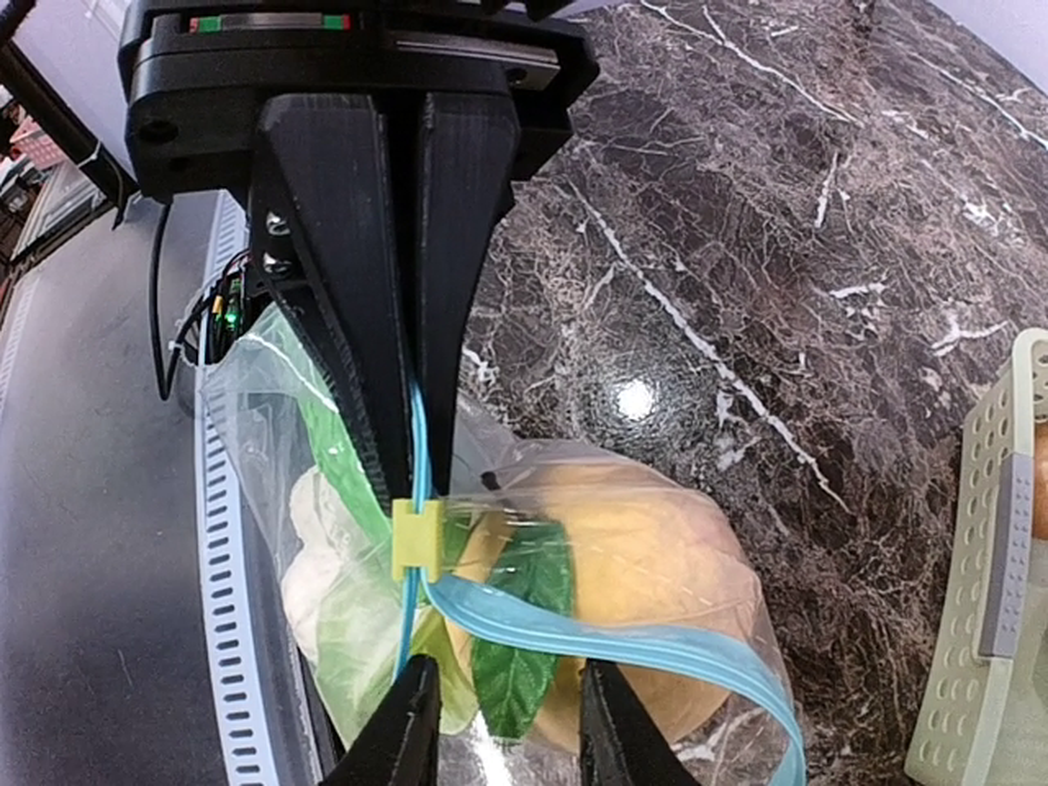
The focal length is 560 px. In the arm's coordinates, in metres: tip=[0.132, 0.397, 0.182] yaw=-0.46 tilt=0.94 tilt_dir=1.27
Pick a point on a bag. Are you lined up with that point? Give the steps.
Bag: pixel (580, 555)
Going straight down, the gripper lands at: (510, 678)
Error right in the picture ≈ 0.013 m
Error up in the picture ≈ 0.023 m
Picture right, in the arm's axes = (cos(yaw), sin(yaw)) = (cos(-0.46), sin(-0.46)) = (0.896, -0.444)
Picture up, in the arm's axes = (-sin(yaw), cos(yaw)) = (0.444, 0.896)
Move = error right × picture right + error up × picture up = 0.013 × (0.896, -0.444) + 0.023 × (0.444, 0.896) = (0.022, 0.015) m
Goal = tip + move = (0.132, 0.397) + (0.022, 0.015) = (0.154, 0.412) m
Distance to move = √(0.022² + 0.015²) = 0.027 m
Lined up (within 0.02 m)? 0.027 ≥ 0.02, so no
